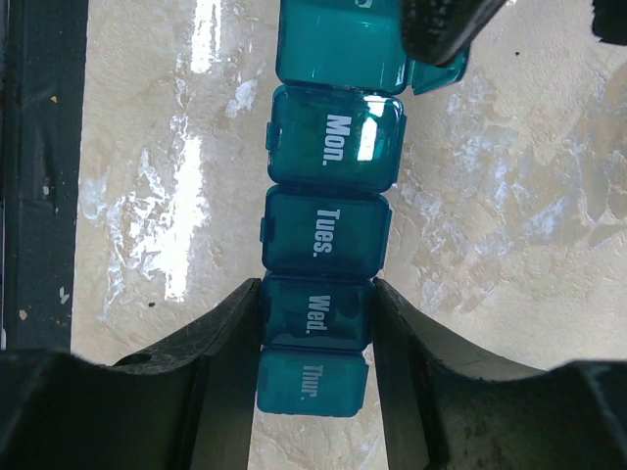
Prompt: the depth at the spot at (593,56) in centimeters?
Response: 19.5

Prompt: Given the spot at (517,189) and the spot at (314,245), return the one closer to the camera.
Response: spot at (314,245)

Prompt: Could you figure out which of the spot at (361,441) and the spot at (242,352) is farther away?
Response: spot at (361,441)

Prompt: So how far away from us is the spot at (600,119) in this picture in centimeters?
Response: 20.1

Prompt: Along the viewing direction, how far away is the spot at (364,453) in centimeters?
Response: 22.0

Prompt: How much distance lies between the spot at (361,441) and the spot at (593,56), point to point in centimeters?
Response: 24.0

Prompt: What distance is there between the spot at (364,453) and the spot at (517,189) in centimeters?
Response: 17.0

